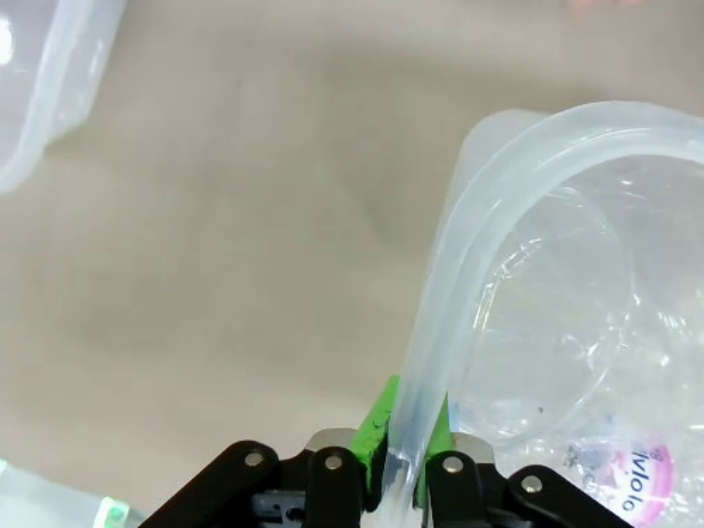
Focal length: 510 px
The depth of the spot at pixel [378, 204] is 29.4 cm.
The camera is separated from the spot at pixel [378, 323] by 32.0 cm.
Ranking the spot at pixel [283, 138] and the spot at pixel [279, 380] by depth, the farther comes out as the spot at pixel [279, 380].
